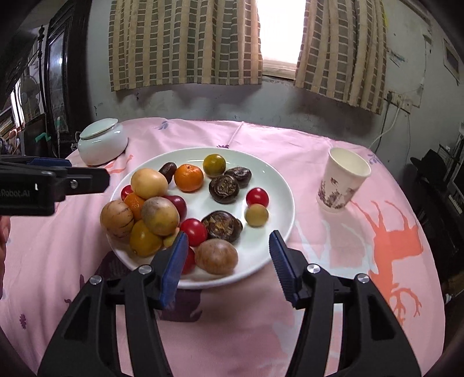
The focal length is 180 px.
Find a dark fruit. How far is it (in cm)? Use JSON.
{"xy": [224, 189], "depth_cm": 24.6}
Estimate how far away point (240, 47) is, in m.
0.585
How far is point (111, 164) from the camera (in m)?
0.339
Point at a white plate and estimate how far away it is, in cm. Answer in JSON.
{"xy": [252, 246], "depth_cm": 19.7}
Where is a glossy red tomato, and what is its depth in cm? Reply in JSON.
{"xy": [257, 195], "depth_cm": 23.2}
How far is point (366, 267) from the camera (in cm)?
16.1
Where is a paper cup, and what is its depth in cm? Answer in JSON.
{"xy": [340, 182], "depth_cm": 20.8}
